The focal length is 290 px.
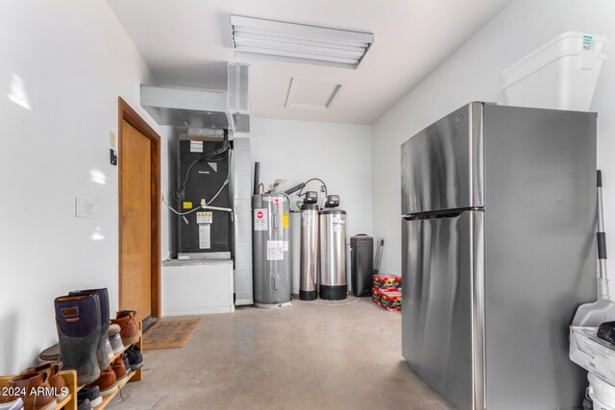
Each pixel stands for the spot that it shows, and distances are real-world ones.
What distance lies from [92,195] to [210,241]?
1.88 m

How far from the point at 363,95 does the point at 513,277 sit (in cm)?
286

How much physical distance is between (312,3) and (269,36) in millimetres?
469

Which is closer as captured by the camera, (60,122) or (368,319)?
(60,122)

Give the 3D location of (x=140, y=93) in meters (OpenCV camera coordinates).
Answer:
(-1.60, -1.07, 2.77)

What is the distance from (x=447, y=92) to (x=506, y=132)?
163 cm

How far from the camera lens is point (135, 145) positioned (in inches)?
112

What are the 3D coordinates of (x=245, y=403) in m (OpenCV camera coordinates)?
(-0.36, 1.16, 1.68)

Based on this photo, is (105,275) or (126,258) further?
(126,258)

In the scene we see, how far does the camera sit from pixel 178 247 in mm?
3660

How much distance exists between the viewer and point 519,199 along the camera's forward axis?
4.81 ft

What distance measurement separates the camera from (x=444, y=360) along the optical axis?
165 centimetres

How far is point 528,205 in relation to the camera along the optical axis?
1474 mm

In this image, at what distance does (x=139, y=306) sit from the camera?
292 centimetres

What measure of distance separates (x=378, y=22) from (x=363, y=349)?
105 inches

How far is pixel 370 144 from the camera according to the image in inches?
189

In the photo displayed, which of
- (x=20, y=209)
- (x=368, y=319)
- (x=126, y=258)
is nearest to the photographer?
(x=20, y=209)

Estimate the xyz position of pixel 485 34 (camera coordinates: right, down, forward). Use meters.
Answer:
(1.46, -1.40, 2.35)

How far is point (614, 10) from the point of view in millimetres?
1510

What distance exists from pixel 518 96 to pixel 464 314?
1.32 meters

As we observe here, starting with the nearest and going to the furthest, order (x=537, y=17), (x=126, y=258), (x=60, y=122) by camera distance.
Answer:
(x=60, y=122), (x=537, y=17), (x=126, y=258)

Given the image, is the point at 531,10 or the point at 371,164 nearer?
the point at 531,10

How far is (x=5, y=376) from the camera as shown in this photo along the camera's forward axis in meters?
1.09
